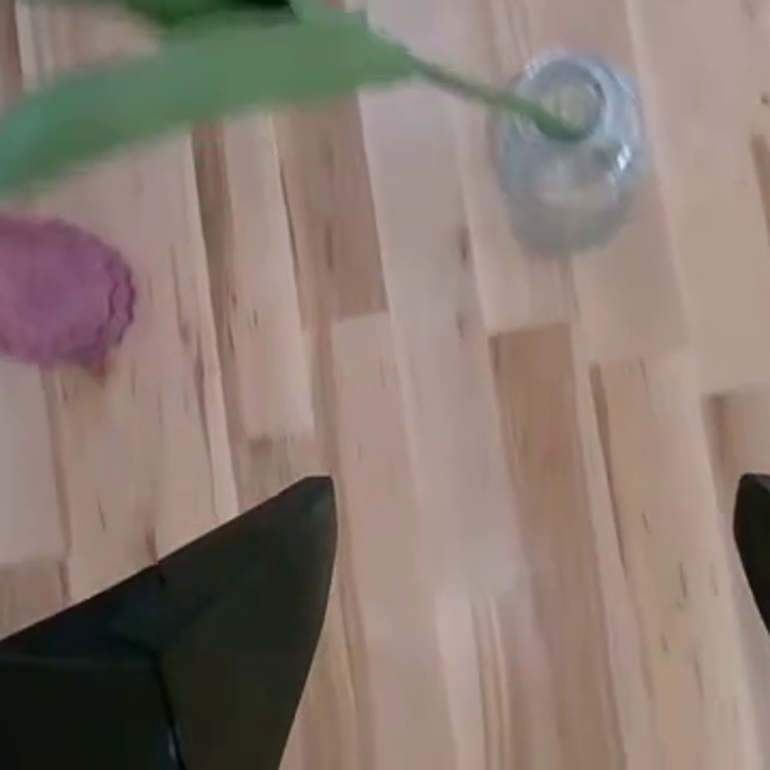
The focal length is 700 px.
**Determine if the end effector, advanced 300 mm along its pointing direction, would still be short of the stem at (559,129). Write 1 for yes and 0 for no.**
0

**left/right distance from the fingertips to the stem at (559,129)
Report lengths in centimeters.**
Roughly 1.6 cm right.

